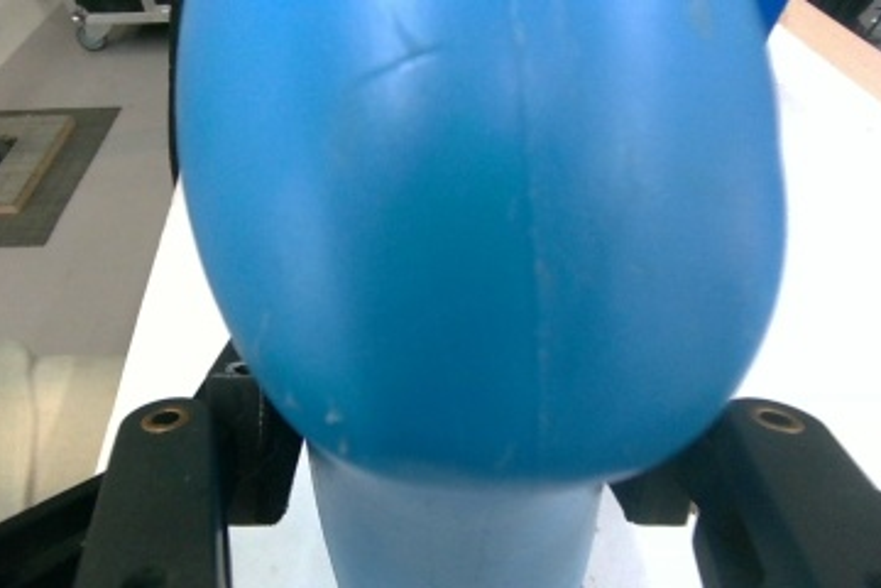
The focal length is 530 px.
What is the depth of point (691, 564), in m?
0.192
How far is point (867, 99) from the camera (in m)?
0.402
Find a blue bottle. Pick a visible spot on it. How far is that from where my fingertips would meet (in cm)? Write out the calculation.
Where the fingertips would meet: pixel (427, 324), depth ≈ 11.2 cm
Blue bottle: pixel (480, 231), depth ≈ 4.6 cm
Ahead = object depth − fingertip depth = 4.6 − 11.2 = -6.6 cm
Right of the fingertips ≈ -0.1 cm
Down from the fingertips ≈ -1.2 cm
Distance = √(ahead² + right² + down²) = √((-6.6)² + (-0.1)² + (-1.2)²) = 6.7 cm
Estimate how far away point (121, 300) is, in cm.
115.1
